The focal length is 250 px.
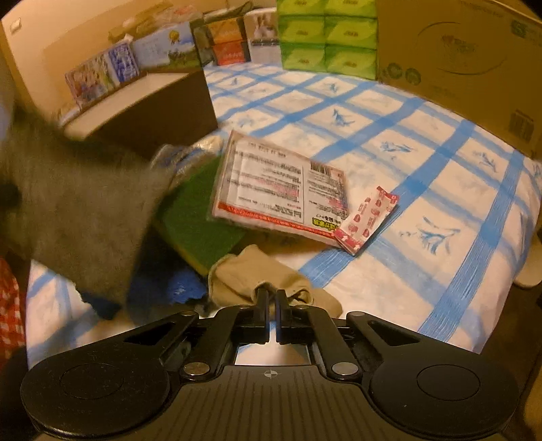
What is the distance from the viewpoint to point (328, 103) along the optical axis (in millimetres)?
430

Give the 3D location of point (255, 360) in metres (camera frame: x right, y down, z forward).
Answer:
(-0.012, 0.102, 0.185)

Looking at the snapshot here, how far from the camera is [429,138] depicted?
12.93 inches

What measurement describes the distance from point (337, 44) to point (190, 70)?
0.376 meters

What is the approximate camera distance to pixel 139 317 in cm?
21.8

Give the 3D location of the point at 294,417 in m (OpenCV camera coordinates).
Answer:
(0.005, 0.037, 0.041)

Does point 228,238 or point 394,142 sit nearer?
point 228,238

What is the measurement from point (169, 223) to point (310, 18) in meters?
0.613

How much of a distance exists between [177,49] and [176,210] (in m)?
0.872

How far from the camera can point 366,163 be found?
1.011 ft

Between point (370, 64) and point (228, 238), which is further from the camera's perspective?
point (370, 64)

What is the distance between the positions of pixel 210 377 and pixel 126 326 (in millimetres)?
217

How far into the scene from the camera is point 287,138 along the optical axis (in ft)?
1.207

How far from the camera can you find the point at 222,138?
0.377 metres

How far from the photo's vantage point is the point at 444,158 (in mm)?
296

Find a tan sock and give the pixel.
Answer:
[237,275]

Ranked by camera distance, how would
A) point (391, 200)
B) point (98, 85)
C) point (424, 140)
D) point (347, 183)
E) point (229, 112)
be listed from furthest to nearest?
point (98, 85) > point (229, 112) > point (424, 140) > point (347, 183) > point (391, 200)

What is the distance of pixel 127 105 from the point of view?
46.4cm
